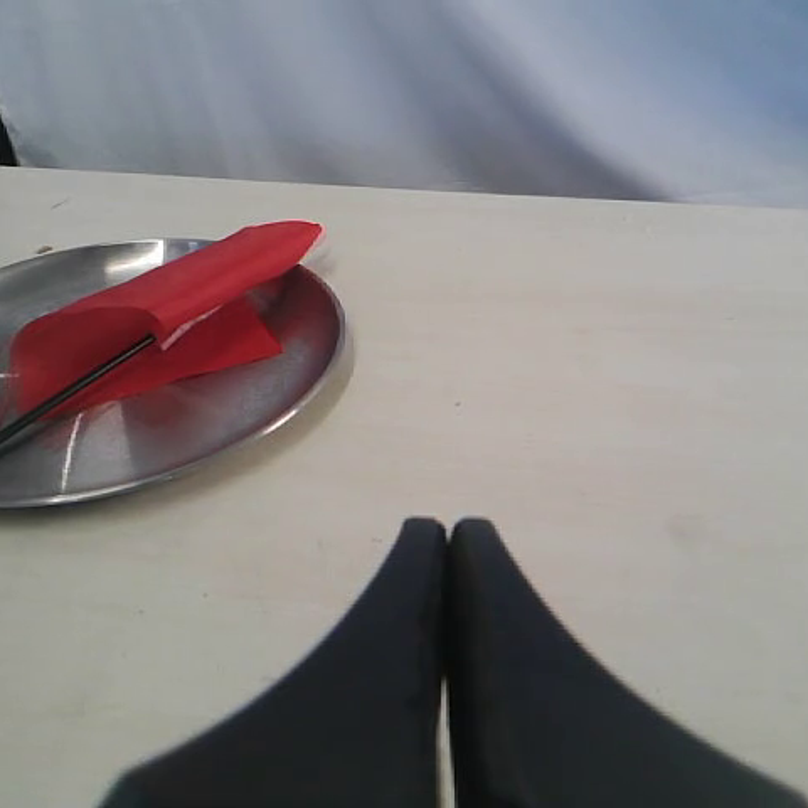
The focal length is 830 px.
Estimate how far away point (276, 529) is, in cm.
37.6
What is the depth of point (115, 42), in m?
1.149
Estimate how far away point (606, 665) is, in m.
0.315
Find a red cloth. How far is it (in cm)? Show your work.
Pixel: (189, 302)
Edge pixels: (154, 270), (184, 378)
Size in pixels = sqrt((184 - 154)^2 + (378 - 270)^2) = 112 px
Physical size: about 6.8 cm
Depth = focal length * physical size / size in pixels = 830 * 6.8 / 112 = 50.4 cm
